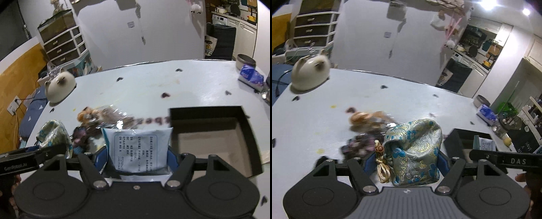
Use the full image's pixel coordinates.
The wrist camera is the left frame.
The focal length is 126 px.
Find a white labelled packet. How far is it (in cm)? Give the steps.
Position in the image: (136, 148)
Edge pixels: (108, 150), (167, 150)
Size in pixels = 167 - 108 = 59 px
True size ≈ 6.2 cm
Distance = focal length * true size / size in pixels = 126 * 6.2 / 59 = 13.2 cm
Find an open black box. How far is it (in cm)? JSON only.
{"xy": [211, 113], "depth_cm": 26.4}
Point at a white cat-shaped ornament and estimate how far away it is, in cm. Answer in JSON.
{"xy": [59, 86], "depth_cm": 48.6}
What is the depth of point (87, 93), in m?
0.509
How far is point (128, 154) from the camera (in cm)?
12.5
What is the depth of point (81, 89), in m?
0.542
